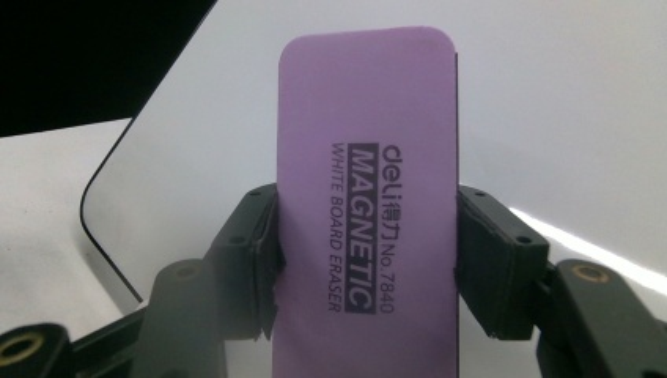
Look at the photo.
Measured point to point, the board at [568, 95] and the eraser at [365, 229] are 13.4cm apart.
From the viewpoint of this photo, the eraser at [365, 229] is 8.5cm away.
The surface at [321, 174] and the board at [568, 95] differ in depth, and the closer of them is the surface at [321, 174].
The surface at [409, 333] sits 8.3cm from the camera.
